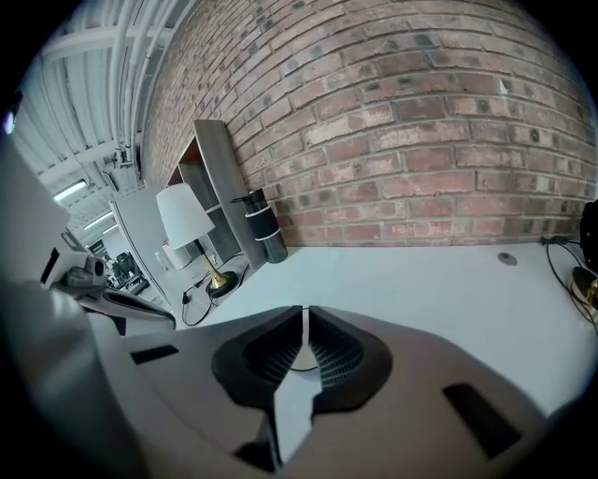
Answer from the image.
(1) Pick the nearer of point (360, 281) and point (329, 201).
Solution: point (360, 281)
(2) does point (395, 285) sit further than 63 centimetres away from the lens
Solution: no
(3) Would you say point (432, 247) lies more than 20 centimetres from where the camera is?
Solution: yes
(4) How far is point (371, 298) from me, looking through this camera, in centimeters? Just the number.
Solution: 26
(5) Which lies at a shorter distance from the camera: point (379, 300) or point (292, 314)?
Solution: point (292, 314)
